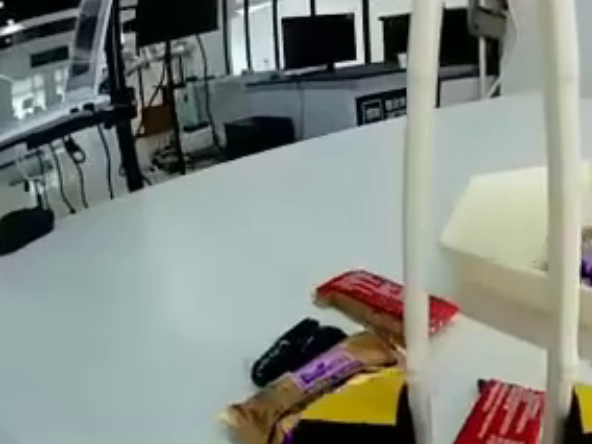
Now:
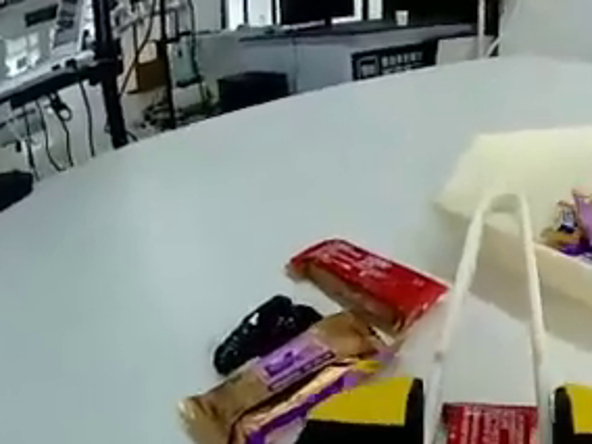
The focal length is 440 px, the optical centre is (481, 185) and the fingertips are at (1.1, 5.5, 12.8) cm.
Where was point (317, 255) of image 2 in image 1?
[341, 284]
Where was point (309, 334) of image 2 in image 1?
[338, 348]
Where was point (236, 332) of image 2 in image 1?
[270, 350]
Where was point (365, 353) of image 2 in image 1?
[389, 363]
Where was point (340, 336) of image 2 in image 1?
[366, 350]
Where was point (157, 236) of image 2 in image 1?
[184, 271]
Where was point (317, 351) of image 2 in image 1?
[346, 361]
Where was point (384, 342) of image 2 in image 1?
[403, 355]
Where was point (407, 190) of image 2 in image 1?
[416, 226]
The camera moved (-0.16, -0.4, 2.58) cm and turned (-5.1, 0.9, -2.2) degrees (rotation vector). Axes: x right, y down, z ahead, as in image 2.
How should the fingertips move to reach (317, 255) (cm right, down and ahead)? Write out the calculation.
Same point in image 1: (341, 284)
Lens distortion: too large to triangulate
Estimated depth ≈ 20.3 cm
Right of the camera ≈ -8.0 cm
Down from the camera ≈ 3.4 cm
Offset = (right, down, depth) − fingertips = (-8.0, 3.4, 20.3) − (1.1, 5.5, 12.8) = (-9.1, -2.1, 7.5) cm
Between the fingers? no
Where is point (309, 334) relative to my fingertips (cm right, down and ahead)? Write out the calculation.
Same point in image 1: (338, 348)
Lens distortion: noticeable, but triangulation still works here
With the camera's turn undone = (338, 348) rotated by (5.1, -0.9, 2.2) degrees = (329, 300)
Parallax in y = 300 − 334 = -34 px
Pixels from centre = 300 − 185 = 115 px
Depth = (focal length × move down − pixels from centre × move ahead) / parallax = (440 × (-0.4) − 115 × 2.58) / (-34) = (-176 − 296.7) / (-34) = -472.7 / (-34) = 13.9 cm
Right of the camera ≈ -6.0 cm
Down from the camera ≈ 5.2 cm
Offset = (right, down, depth) − fingertips = (-6.0, 5.2, 13.9) − (1.1, 5.5, 12.8) = (-7.1, -0.3, 1.1) cm
Between the fingers? no
